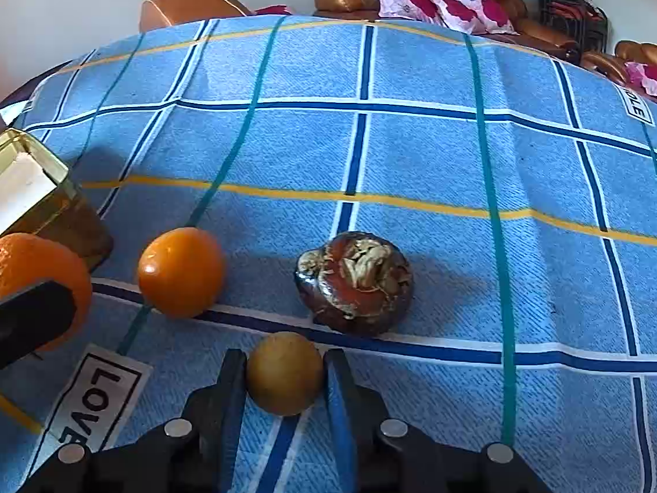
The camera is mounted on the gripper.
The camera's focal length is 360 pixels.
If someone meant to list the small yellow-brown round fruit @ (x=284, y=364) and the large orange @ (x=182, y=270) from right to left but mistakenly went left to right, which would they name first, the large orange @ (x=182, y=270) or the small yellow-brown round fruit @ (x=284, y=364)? the large orange
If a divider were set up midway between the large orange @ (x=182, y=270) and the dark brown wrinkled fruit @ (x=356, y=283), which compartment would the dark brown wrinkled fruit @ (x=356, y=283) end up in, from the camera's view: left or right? right
